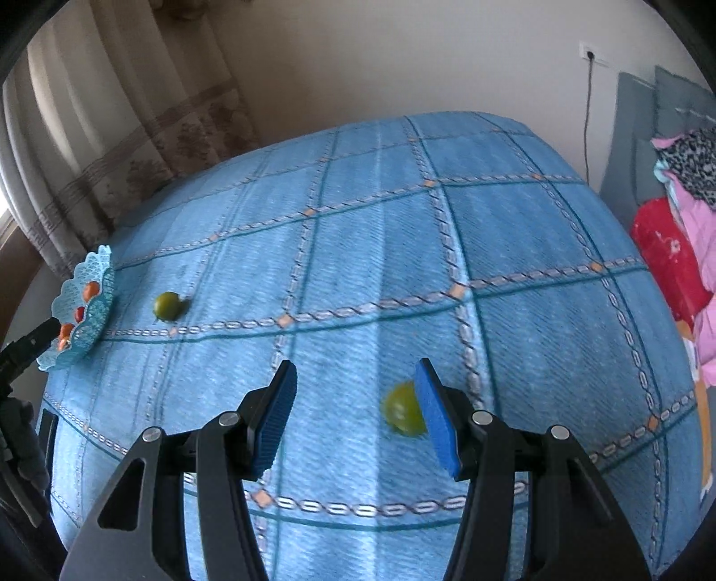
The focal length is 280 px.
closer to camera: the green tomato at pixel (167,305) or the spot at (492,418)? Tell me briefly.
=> The spot at (492,418) is closest.
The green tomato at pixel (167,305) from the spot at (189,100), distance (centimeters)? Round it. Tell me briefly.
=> Around 74 cm, point to point.
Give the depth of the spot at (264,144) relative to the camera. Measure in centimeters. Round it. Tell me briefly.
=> 104 cm or so.
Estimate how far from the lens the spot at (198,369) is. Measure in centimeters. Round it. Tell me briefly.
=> 19 cm from the camera.
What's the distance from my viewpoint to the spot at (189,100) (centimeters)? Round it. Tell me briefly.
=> That's 56 cm.
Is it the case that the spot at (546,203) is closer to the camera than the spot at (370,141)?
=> yes
